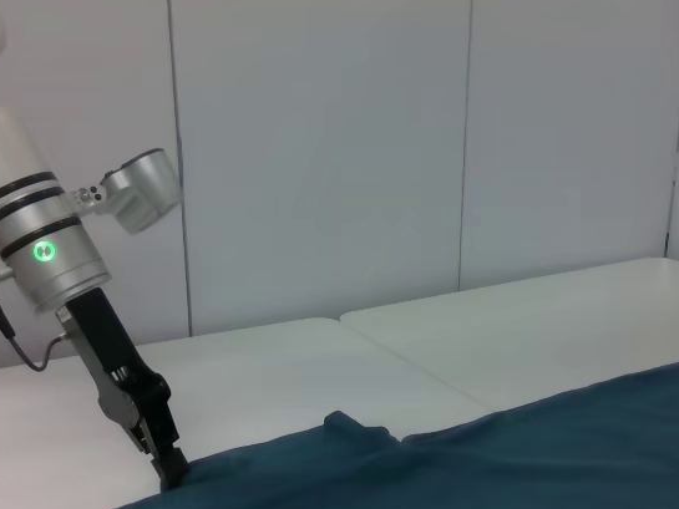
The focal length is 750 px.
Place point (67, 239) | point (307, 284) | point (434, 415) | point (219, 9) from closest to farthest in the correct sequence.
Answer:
point (67, 239) < point (434, 415) < point (219, 9) < point (307, 284)

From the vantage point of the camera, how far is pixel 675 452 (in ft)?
1.95

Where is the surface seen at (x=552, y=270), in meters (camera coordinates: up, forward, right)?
(-0.024, 1.128, 0.319)

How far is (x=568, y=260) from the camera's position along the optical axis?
44.74 inches

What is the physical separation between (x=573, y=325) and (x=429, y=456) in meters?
0.39

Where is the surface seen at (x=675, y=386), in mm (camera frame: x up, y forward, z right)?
(-126, 717, 319)

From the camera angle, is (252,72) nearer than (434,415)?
No

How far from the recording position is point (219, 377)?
0.77m

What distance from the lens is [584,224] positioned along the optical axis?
1.13 meters

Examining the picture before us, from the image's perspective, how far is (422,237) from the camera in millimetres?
1011

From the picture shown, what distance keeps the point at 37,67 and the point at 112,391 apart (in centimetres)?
39.2

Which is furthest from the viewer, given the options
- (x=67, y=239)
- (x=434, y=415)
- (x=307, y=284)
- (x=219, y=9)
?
(x=307, y=284)

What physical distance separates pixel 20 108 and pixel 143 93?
121 mm

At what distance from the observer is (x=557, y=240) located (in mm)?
1116

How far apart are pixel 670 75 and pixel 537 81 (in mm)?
241

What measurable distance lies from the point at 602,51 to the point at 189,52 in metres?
0.58

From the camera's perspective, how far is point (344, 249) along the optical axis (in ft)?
3.16

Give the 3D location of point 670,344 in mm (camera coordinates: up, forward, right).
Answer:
(-100, 843, 369)

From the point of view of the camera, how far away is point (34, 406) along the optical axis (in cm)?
70.5

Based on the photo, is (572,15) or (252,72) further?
(572,15)

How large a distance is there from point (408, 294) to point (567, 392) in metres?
0.35

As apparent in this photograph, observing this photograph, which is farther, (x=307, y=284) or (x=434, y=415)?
(x=307, y=284)

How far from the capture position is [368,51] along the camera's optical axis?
2.966 ft
